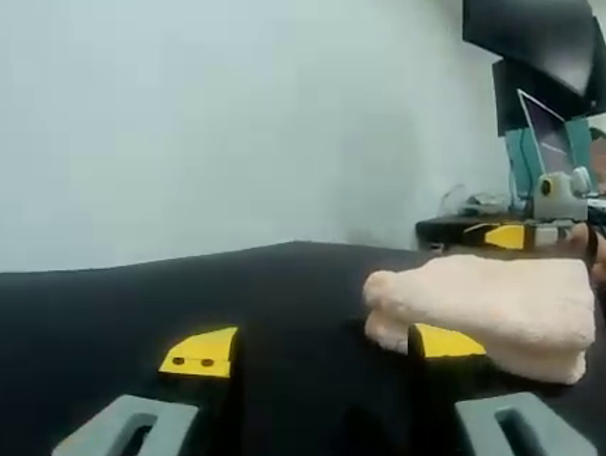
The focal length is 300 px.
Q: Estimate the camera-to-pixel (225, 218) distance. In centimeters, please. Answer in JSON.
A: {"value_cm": 68.1}
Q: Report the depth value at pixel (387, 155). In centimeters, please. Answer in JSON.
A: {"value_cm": 104.3}
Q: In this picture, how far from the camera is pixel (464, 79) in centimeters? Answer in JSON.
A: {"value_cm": 154.9}
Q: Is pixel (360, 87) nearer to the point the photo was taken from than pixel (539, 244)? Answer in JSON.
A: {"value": false}
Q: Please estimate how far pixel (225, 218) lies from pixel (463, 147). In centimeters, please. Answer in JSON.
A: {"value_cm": 144.4}
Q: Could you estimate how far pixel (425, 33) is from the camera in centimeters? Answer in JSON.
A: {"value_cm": 122.4}
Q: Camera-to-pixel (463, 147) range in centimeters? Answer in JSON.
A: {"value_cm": 150.1}
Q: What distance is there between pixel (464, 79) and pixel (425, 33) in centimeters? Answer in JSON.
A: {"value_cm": 52.7}
